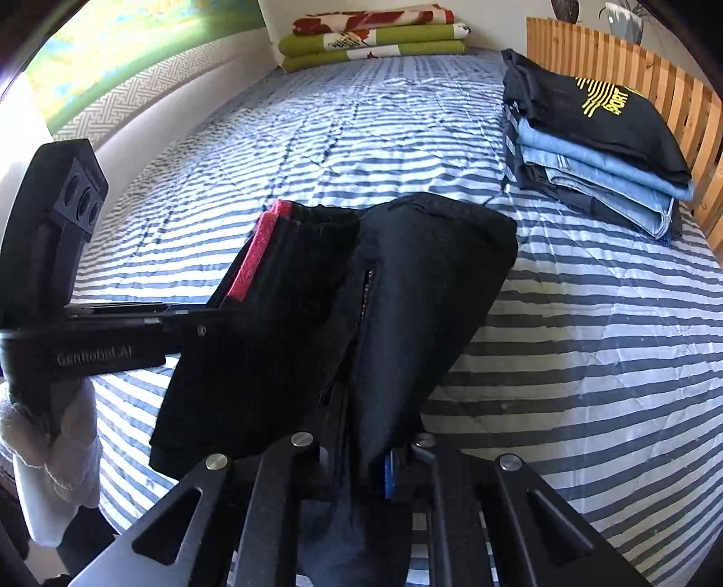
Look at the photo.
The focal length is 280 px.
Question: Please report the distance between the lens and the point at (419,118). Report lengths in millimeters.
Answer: Looks like 384 mm.

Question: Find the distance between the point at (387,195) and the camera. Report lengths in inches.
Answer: 11.0 in, roughly.

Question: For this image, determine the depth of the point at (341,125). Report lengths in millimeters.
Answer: It's roughly 414 mm from the lens.

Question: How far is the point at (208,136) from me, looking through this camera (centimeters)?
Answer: Looks like 63.0 cm.

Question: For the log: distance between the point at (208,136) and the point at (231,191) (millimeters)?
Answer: Straight line: 508 mm.

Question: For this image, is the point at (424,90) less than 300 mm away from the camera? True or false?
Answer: False.

